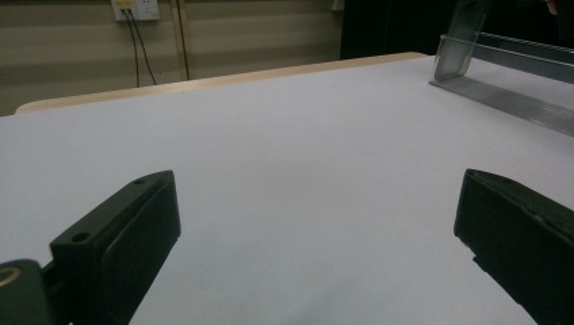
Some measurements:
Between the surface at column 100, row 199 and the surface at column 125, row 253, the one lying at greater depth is the surface at column 100, row 199.
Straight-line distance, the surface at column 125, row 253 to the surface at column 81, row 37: 1431 millimetres.
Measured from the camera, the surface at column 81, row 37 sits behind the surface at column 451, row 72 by 717 millimetres.
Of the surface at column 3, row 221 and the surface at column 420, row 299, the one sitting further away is the surface at column 3, row 221.
